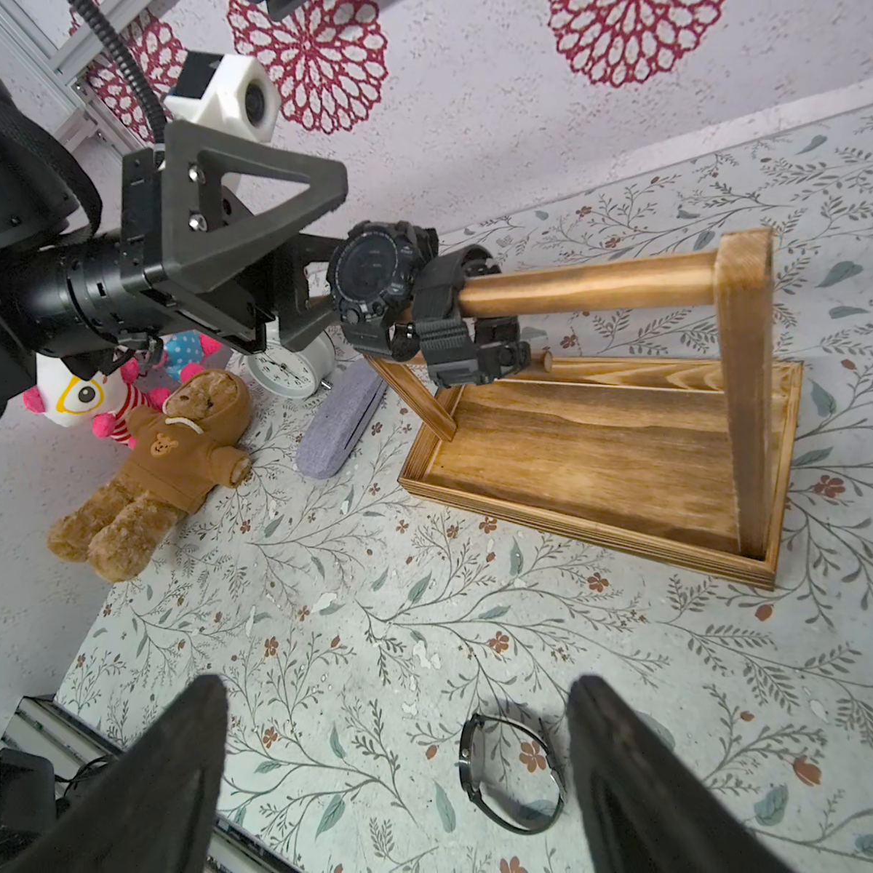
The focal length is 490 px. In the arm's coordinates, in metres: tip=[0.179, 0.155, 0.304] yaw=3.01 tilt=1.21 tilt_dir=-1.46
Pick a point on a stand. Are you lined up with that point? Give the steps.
Stand: pixel (604, 461)
Where the gripper would land if lowered straight down: (659, 804)
Gap right in the picture ≈ 0.023 m (measured in the arm's xy plane; from this camera angle, the point appears left of the landing spot)
Gap up in the picture ≈ 0.220 m
Picture right, in the arm's axes = (cos(yaw), sin(yaw)) = (cos(3.01), sin(3.01)) = (-0.991, 0.131)
Picture up, in the arm's axes = (-sin(yaw), cos(yaw)) = (-0.131, -0.991)
Move = gap right · picture right + gap up · picture up = 0.023 · (-0.991, 0.131) + 0.220 · (-0.131, -0.991) = (-0.052, -0.215) m
Target = tip + move = (0.179, 0.155) + (-0.052, -0.215) = (0.127, -0.060) m
Distance to move = √((-0.052)² + (-0.215)²) = 0.221 m
Lined up (within 0.02 m)? 0.221 ≥ 0.02, so no
